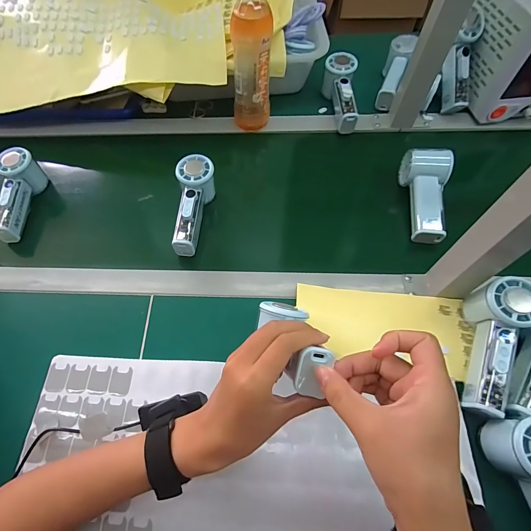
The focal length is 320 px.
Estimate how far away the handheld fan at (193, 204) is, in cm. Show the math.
Edge pixels: (196, 154), (192, 257)
Physical span ≈ 15.9 cm
Span in pixels = √((196 − 192)² + (257 − 154)²) = 103 px
Distance from the camera = focal length × physical span ÷ span in pixels = 320 × 15.9 ÷ 103 = 49.4 cm
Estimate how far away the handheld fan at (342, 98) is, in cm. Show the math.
Edge pixels: (341, 51), (341, 134)
Physical span ≈ 15.4 cm
Span in pixels = 134 − 51 = 83 px
Distance from the camera = focal length × physical span ÷ span in pixels = 320 × 15.4 ÷ 83 = 59.4 cm
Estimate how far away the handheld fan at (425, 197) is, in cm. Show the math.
Edge pixels: (428, 149), (417, 243)
Physical span ≈ 14.2 cm
Span in pixels = √((428 − 417)² + (243 − 149)²) = 95 px
Distance from the camera = focal length × physical span ÷ span in pixels = 320 × 14.2 ÷ 95 = 47.8 cm
